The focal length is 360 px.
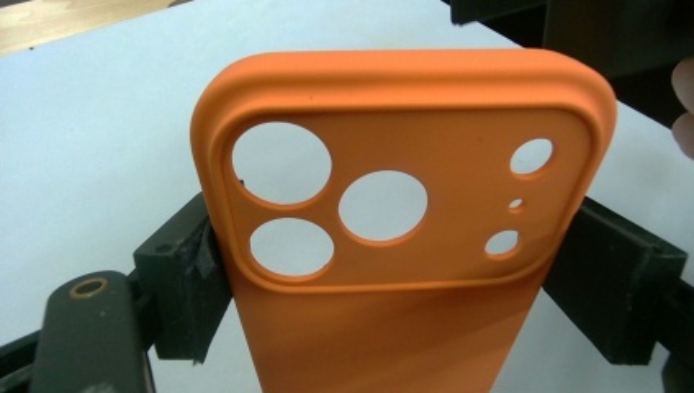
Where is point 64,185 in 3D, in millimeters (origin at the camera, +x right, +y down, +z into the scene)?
(-172, -6, 215)

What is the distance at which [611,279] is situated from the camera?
0.218 ft

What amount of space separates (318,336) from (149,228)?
0.548 feet

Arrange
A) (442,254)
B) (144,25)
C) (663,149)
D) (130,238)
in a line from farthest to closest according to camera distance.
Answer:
1. (663,149)
2. (144,25)
3. (130,238)
4. (442,254)

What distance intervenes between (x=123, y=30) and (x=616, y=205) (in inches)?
17.53

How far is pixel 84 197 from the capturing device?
0.699ft

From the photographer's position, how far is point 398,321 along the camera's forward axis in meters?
0.082

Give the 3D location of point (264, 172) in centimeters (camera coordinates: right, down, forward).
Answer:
(-5.7, -1.6, 24.9)

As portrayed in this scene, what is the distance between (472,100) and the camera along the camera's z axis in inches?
2.14

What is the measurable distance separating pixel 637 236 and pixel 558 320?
19.6cm

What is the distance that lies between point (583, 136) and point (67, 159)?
275 mm

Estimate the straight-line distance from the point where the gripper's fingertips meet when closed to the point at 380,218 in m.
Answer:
0.133

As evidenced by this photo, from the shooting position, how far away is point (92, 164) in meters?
0.227

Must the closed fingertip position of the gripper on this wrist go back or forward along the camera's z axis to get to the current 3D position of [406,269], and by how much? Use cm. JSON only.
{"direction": "back", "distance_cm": 3.9}

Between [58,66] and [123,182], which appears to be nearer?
[123,182]

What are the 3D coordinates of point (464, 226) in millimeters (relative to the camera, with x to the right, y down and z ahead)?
(23, 6, 69)

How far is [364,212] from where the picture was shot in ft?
0.804

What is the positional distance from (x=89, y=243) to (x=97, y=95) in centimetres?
12.4

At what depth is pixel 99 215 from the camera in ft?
0.684

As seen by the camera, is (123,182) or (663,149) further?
(663,149)

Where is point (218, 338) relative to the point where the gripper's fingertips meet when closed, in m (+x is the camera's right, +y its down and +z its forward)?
(-0.077, 0.067, 0.071)

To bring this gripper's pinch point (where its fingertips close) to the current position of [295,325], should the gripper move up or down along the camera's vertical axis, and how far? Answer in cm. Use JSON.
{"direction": "down", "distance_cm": 2.3}

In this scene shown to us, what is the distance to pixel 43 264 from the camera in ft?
0.616

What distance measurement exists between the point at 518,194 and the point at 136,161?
0.241 meters

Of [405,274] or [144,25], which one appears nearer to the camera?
[405,274]

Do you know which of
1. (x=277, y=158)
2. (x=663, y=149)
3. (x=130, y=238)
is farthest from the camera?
(x=663, y=149)

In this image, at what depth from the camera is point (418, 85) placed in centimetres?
5.3
